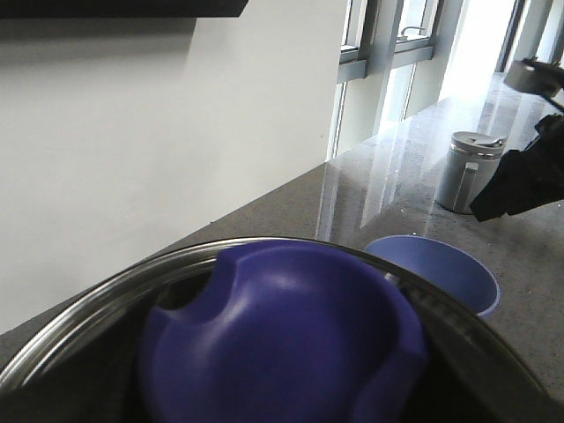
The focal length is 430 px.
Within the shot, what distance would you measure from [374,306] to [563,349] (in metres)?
0.517

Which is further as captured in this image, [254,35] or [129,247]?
[254,35]

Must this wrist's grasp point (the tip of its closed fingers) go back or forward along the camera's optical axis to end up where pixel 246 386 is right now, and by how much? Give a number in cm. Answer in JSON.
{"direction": "back", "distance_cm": 3.2}

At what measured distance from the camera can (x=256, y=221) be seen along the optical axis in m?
0.666

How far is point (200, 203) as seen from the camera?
61.5 centimetres

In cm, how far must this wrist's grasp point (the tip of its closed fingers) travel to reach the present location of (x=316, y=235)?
53.9

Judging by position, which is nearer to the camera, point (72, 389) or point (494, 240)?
point (72, 389)

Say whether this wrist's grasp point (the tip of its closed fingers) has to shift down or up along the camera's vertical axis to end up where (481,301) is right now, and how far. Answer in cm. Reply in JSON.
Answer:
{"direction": "down", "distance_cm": 9.1}

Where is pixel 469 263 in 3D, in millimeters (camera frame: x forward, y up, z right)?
(516, -83, 221)

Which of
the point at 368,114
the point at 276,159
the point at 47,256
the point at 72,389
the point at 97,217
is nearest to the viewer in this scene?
the point at 72,389

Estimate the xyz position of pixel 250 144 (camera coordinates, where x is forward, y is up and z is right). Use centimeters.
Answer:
(66.9, 7.6, -4.9)

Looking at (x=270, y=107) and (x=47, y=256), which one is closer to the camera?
(x=47, y=256)

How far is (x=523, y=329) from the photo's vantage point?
51.5 cm

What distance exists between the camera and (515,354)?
0.094m

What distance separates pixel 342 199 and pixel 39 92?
51.0 cm

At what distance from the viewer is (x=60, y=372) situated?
0.072 meters

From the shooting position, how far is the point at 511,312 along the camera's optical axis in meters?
0.540

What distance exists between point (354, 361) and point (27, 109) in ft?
1.267

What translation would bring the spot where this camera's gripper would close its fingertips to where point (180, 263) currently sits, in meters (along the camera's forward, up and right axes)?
(0.052, 0.006, -0.039)

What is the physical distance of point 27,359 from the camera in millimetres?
114

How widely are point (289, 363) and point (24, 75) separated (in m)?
0.377

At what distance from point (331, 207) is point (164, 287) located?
59.6 centimetres

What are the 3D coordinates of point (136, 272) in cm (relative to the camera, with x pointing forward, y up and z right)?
(15.9, -2.9, -5.3)

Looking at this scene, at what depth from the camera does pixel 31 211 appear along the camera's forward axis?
1.346ft

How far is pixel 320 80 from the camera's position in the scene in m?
0.780

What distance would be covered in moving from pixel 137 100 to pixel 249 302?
41.9 cm

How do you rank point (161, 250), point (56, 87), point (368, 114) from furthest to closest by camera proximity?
point (368, 114), point (161, 250), point (56, 87)
